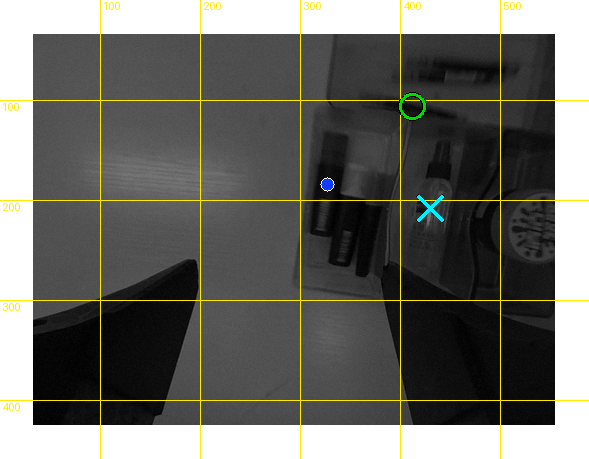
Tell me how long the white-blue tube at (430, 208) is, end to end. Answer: 5.1 inches.
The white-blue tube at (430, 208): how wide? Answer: 1.2 inches.
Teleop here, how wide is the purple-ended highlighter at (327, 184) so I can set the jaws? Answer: 1.0 inches.
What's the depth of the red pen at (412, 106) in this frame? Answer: 12.7 inches.
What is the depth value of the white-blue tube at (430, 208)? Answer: 12.1 inches.
